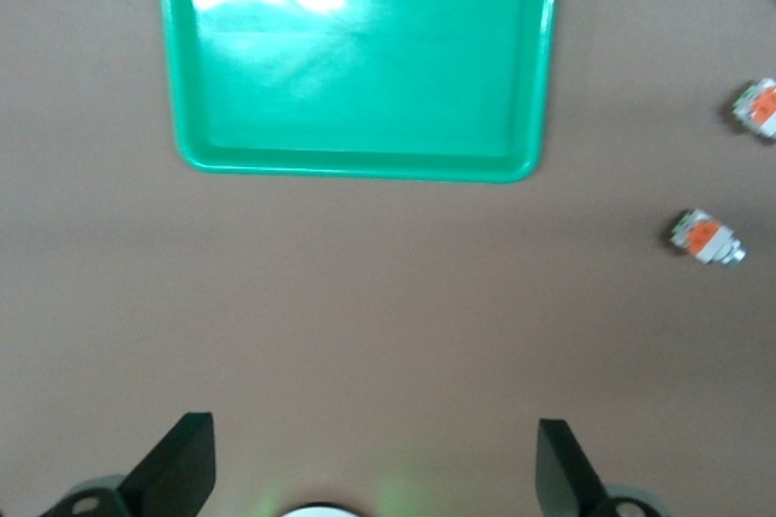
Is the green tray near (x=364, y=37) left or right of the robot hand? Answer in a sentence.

In this image, the green tray near (x=364, y=37) sits on the gripper's left.

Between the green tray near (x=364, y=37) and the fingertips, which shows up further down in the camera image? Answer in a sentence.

In the camera image, the fingertips appear further down.

